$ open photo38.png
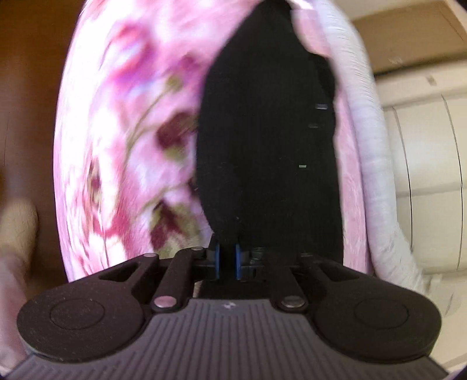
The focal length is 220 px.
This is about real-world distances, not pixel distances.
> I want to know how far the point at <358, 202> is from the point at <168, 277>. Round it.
30 in
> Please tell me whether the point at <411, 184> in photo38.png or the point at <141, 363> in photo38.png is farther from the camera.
the point at <411, 184> in photo38.png
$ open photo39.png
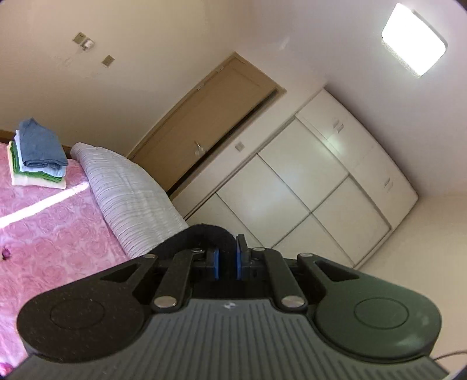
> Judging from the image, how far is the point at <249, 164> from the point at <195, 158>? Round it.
23 in
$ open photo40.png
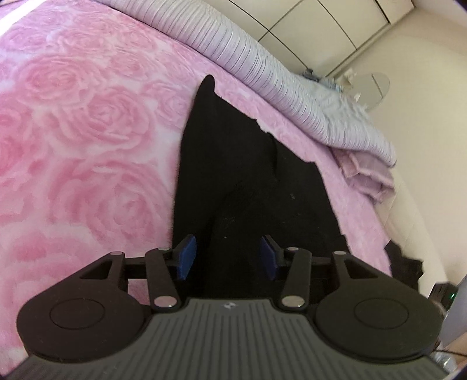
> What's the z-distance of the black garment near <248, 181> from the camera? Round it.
12 in
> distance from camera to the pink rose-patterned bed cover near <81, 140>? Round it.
7 in
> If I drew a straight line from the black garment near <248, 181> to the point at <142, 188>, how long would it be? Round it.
6 in
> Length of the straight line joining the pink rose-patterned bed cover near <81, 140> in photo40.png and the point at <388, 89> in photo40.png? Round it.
88 in
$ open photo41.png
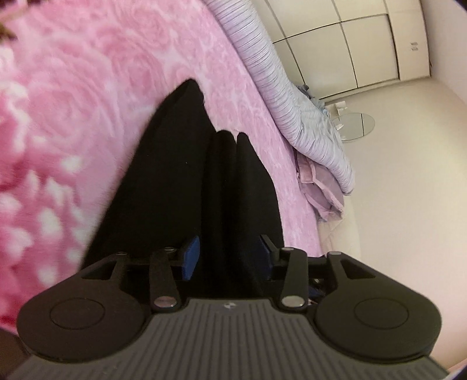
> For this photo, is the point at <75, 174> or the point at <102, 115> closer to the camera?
the point at <75, 174>
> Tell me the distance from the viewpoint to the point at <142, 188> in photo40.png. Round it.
8 in
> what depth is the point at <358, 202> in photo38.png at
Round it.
26 in
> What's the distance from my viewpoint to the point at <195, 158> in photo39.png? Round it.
93 in
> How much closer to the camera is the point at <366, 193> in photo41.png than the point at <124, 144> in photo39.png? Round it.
42 in
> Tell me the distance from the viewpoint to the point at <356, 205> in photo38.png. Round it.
26 in
